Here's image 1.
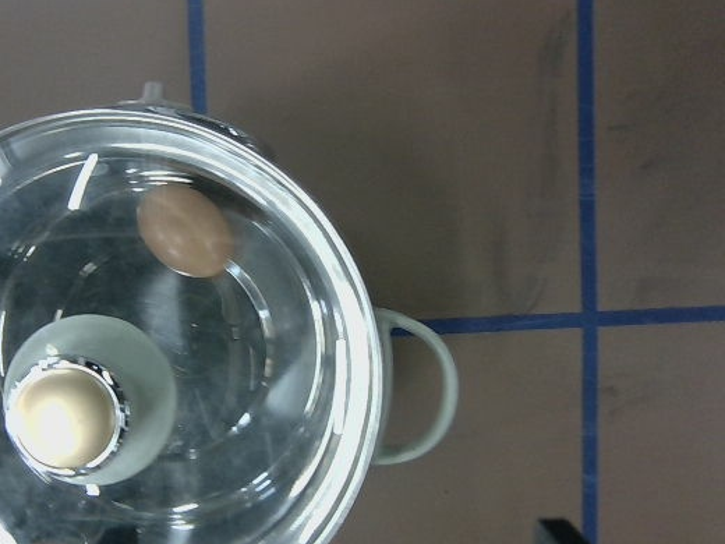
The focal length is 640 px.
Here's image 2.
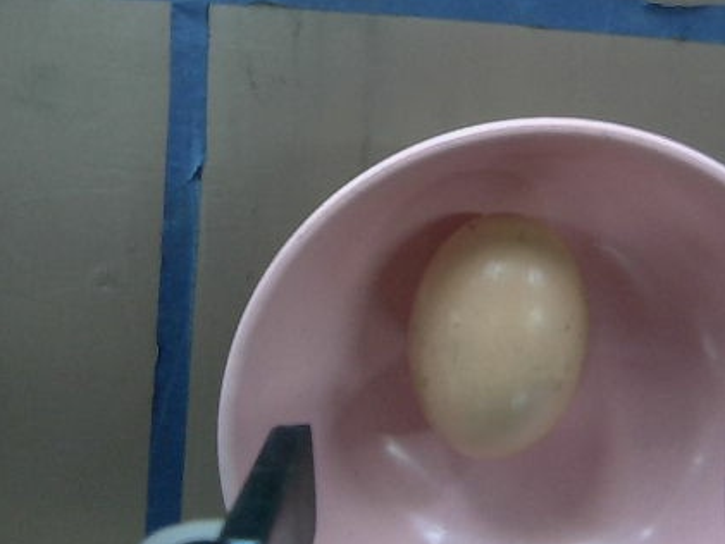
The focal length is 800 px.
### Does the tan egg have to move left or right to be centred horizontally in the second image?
left

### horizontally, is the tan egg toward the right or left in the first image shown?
left

